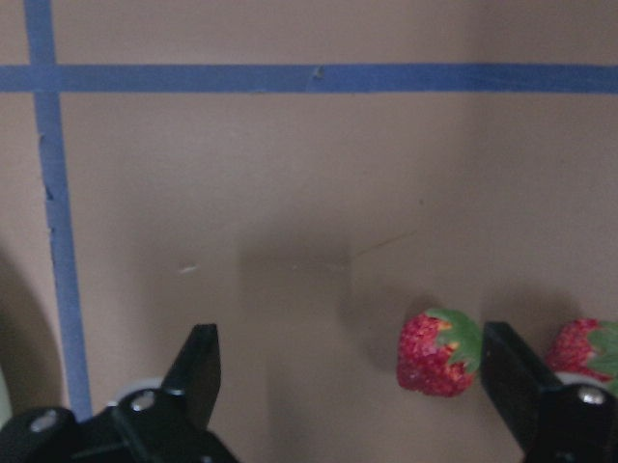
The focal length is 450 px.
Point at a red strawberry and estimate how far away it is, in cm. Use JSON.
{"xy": [438, 354], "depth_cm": 15.7}
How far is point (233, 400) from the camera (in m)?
0.194
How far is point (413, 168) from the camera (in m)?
0.168
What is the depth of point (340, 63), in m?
0.160
